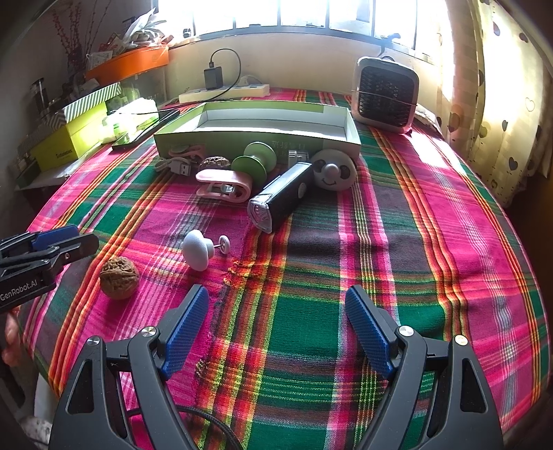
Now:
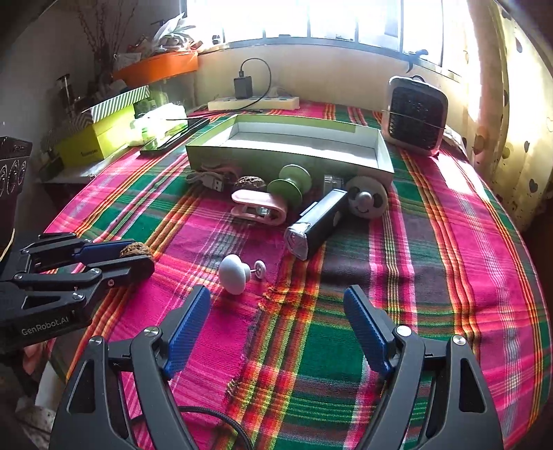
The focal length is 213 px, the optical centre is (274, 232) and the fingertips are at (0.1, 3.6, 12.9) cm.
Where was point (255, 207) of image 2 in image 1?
[219, 186]
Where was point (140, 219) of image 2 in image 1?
[111, 210]
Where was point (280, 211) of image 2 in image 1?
[244, 187]
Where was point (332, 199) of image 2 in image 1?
[296, 171]
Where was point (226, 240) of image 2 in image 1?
[192, 220]
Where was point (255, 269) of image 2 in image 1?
[219, 244]
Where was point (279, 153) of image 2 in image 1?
[244, 133]
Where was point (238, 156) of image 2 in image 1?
[205, 139]
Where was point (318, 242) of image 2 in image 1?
[284, 214]
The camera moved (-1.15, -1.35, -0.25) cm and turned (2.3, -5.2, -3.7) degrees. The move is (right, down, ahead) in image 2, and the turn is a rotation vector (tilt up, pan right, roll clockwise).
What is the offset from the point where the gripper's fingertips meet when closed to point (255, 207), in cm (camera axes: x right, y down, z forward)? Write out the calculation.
Match in image 1: (219, 186)
Lens distortion: too large to triangulate
Depth by eye ≈ 18.3 cm
Right of the camera = (x − centre x) × depth ÷ focal length = (255 − 274) × 18.3 ÷ 213 = -1.6 cm
Down from the camera = (y − centre y) × depth ÷ focal length = (207 − 232) × 18.3 ÷ 213 = -2.1 cm
From the fingertips = (right, down, depth) − fingertips = (-1.6, -2.1, 18.3) − (0.1, 3.6, 12.9) = (-1.7, -5.7, 5.4) cm
Would the fingertips close on that exact spot? no
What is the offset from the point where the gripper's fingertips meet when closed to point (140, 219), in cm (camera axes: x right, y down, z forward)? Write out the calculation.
Match in image 1: (111, 210)
Lens distortion: too large to triangulate
Depth by eye ≈ 19.7 cm
Right of the camera ≈ -14.5 cm
Down from the camera ≈ -1.4 cm
From the fingertips = (right, down, depth) − fingertips = (-14.5, -1.4, 19.7) − (0.1, 3.6, 12.9) = (-14.6, -5.0, 6.8) cm
Would the fingertips close on that exact spot? no
